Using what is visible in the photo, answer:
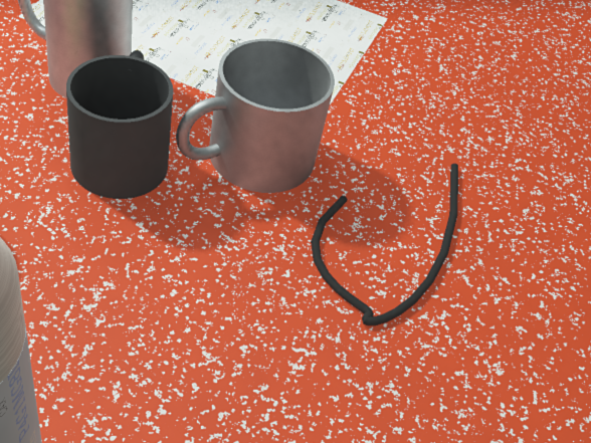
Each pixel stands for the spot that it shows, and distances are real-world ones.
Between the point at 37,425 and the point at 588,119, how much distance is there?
0.584 metres

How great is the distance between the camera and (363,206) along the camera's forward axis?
2.122 feet

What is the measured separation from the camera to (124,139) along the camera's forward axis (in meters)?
0.565

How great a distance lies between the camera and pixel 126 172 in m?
0.589

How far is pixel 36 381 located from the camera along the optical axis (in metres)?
0.494

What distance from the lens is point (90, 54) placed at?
2.101 ft

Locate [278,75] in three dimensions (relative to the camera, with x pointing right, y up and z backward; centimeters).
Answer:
(-1.4, 11.8, -65.9)

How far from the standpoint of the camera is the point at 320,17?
2.685ft

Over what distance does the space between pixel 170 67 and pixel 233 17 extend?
10.6 cm

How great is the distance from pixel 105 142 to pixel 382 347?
240 millimetres

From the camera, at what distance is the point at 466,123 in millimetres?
741

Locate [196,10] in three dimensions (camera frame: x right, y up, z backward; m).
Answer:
(-0.097, 0.207, -0.793)

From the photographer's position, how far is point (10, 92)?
66.9 centimetres

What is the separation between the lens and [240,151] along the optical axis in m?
0.613

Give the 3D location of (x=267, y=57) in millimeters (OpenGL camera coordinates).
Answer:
(-22, 130, -646)

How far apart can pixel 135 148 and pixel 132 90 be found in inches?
2.78
